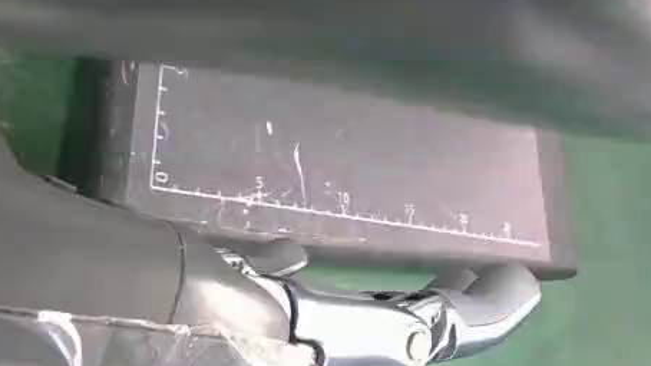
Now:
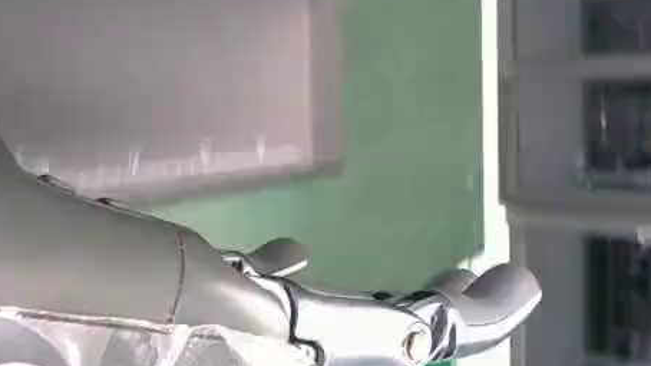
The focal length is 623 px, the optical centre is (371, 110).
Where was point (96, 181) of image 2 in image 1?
[384, 189]
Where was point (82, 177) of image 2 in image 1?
[374, 180]
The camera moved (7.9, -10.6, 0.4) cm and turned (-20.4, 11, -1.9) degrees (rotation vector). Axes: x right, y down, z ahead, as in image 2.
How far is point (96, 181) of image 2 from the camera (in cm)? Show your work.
In image 1: (384, 189)
Lens distortion: small
With the camera's turn undone = (384, 189) rotated by (20.4, -11, 1.9) degrees = (262, -39)
Shift in y = -39 - 181 = -220 px
Pixels from centre = -39 - 110 = -149 px
Depth = (focal length * move down - pixels from centre * move ahead) / shift = (623 * (-10.6) - (-149) * 0.4) / (-220) = (-6603.8 - (-59.6)) / (-220) = -6544.2 / (-220) = 29.7 cm
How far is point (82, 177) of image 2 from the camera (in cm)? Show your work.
In image 1: (374, 180)
Lens distortion: small
With the camera's turn undone = (374, 180) rotated by (20.4, -11, 1.9) degrees = (252, -49)
Shift in y = -49 - 177 = -226 px
Pixels from centre = -49 - 110 = -159 px
Depth = (focal length * move down - pixels from centre * move ahead) / shift = (623 * (-10.6) - (-159) * 0.4) / (-226) = (-6603.8 - (-63.6)) / (-226) = -6540.2 / (-226) = 28.9 cm
